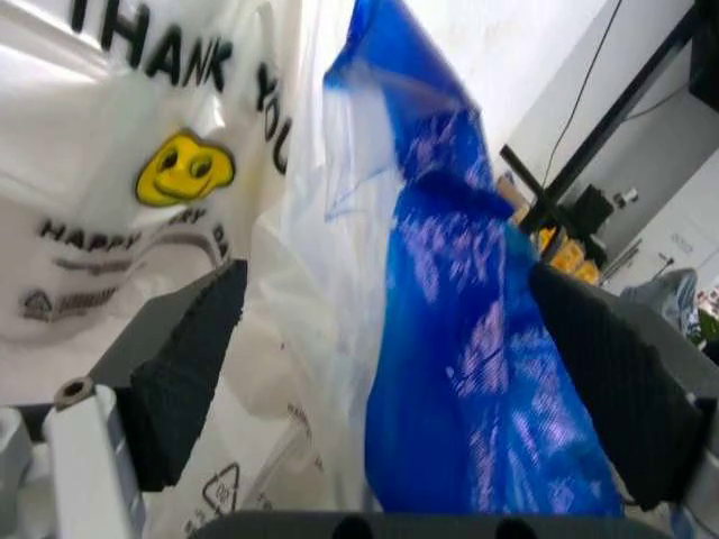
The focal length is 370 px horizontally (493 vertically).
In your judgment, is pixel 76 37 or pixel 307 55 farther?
pixel 307 55

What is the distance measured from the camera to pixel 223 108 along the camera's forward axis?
33.6 cm

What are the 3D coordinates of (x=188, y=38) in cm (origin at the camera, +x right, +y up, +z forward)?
(-13.0, 13.3, 27.6)

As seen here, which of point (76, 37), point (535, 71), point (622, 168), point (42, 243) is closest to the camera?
point (76, 37)

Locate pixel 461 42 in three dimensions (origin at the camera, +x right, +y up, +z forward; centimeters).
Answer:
(13.1, 22.0, 46.5)

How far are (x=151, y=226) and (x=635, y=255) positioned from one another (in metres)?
5.180

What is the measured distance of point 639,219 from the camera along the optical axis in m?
4.207

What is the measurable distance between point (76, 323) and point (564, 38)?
0.703m

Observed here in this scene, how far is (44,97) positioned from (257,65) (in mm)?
156

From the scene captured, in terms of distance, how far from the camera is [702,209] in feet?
12.680

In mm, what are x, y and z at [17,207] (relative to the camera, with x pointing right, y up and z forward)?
(-252, 36, 266)

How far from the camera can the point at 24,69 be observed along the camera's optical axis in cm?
23.6

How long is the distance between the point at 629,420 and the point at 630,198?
5285 mm

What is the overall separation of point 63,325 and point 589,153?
1379mm

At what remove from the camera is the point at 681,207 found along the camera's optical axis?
4.010 meters

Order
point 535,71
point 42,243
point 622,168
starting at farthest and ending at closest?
point 622,168 > point 535,71 > point 42,243

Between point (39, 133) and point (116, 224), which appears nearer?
point (39, 133)

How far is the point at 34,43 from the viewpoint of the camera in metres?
0.232

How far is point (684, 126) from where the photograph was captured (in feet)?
13.268

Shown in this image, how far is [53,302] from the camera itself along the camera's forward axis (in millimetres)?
316

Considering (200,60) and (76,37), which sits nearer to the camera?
(76,37)

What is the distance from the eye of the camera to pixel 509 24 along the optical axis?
491 millimetres

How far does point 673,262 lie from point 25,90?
17.078 ft
